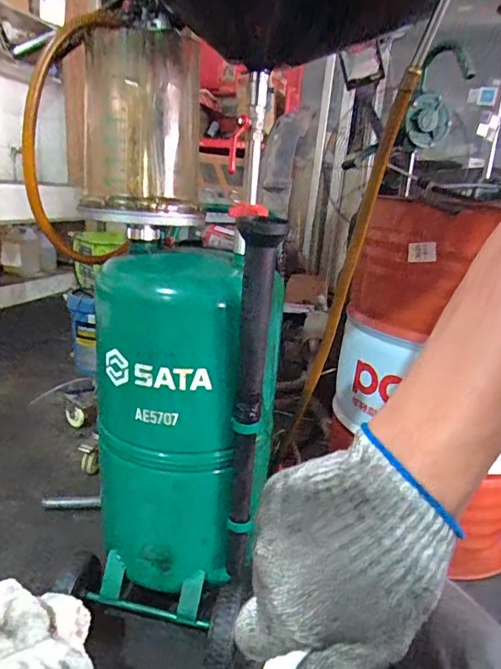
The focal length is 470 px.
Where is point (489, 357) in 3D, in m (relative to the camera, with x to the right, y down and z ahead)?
(0.121, 0.012, 0.240)

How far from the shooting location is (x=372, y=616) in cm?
22.2

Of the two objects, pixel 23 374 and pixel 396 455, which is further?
pixel 23 374

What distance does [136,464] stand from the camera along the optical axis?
2.897 feet

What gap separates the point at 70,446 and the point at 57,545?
51.3 cm

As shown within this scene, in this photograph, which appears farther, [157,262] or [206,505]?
[206,505]

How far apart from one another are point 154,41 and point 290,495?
2.726 feet

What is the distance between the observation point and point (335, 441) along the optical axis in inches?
75.14

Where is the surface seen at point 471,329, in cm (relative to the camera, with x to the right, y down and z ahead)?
(11.6, -0.2, 24.9)

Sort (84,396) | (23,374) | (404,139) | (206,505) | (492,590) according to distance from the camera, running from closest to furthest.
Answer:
(206,505), (492,590), (404,139), (84,396), (23,374)

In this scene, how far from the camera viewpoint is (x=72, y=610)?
2.799ft

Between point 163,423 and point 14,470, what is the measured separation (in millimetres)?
1027

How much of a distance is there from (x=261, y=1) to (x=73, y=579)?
1080 mm

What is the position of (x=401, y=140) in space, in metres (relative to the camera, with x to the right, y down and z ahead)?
(0.436, -0.560, 1.369)

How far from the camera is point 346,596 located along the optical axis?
0.736ft

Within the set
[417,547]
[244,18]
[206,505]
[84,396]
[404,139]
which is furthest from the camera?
[84,396]

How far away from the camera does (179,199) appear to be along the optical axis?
871mm

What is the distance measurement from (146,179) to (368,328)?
2.021 ft

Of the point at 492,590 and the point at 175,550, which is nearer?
the point at 175,550

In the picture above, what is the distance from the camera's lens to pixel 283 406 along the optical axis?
78.76 inches

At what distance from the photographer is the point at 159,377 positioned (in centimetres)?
80.9

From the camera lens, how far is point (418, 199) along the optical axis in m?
1.02

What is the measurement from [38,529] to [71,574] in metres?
0.38
